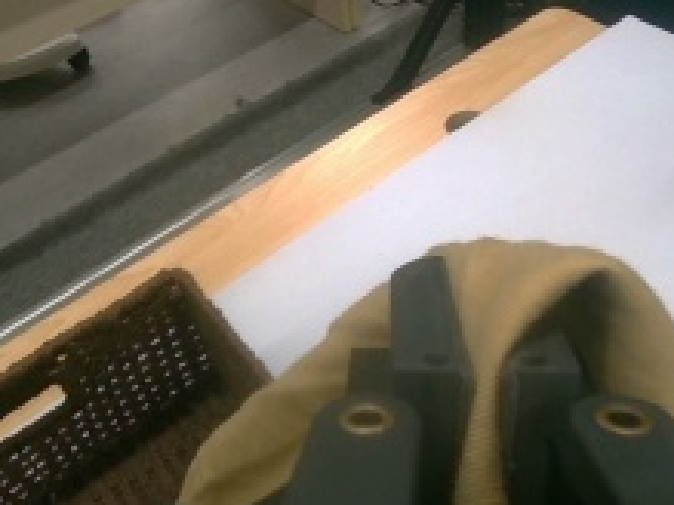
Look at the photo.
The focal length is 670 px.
depth diff the surface at (60, 130) - the basket seen at (44, 414) - 132.7 cm
depth diff the surface at (244, 177) - the surface at (669, 121) - 95.1 cm
depth diff the surface at (506, 106) - the cloth seen at (610, 309) - 56.6 cm
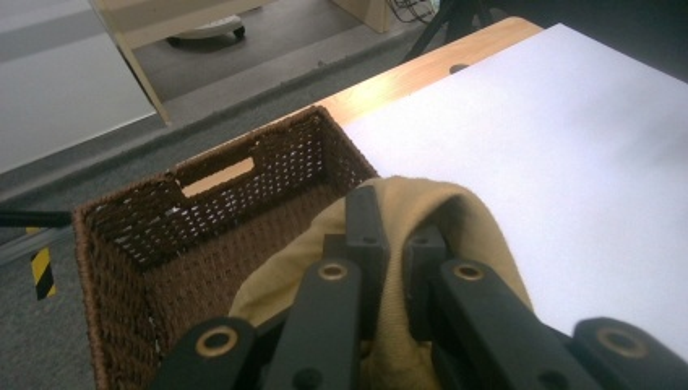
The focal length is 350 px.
depth diff the surface at (94, 342) - the bunched cloth seen at (473, 216) - 14.8 cm
depth diff the surface at (21, 156) - the surface at (137, 221) - 85.9 cm
depth diff the surface at (586, 77) - the surface at (424, 296) - 52.5 cm
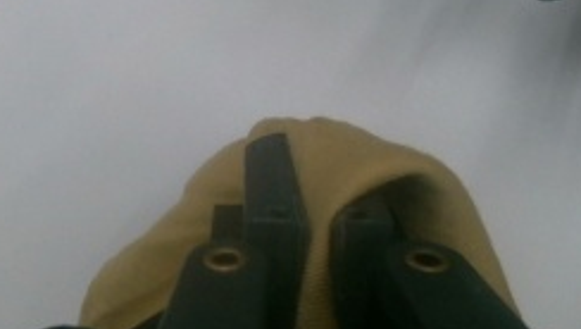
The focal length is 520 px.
depth diff the surface at (401, 15) - the surface at (44, 277) - 11.3 cm
depth diff the surface at (479, 144) - the tan cloth seen at (358, 158) - 26.6 cm
